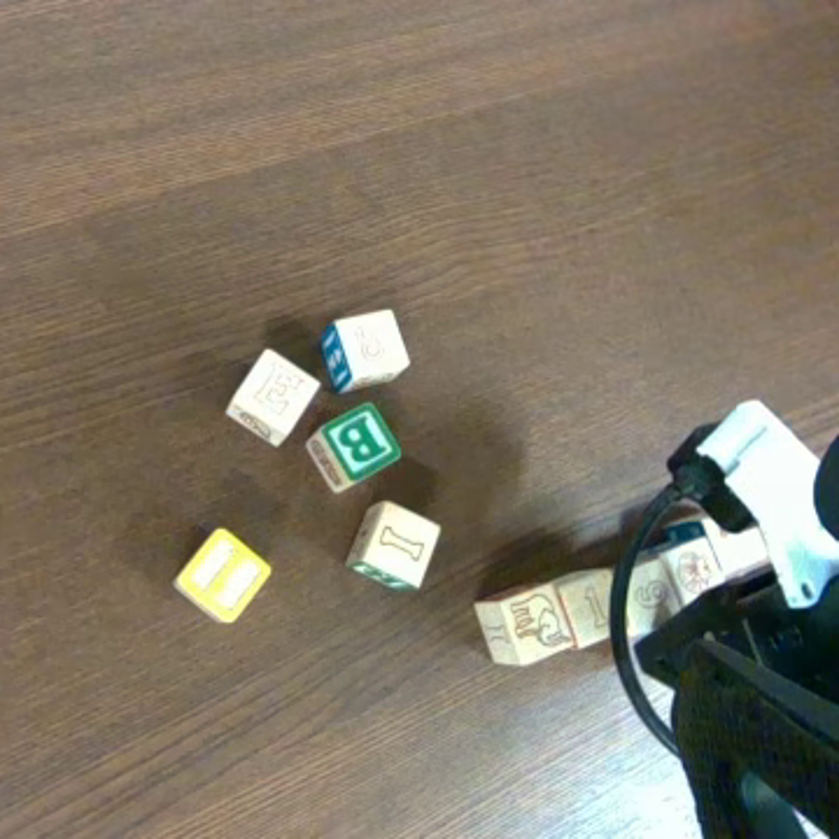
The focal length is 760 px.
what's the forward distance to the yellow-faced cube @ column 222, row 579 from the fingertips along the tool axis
18.8 centimetres
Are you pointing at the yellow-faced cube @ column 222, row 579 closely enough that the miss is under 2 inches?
nope
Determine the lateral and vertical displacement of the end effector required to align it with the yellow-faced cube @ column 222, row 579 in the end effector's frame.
3.7 centimetres left; 12.9 centimetres down
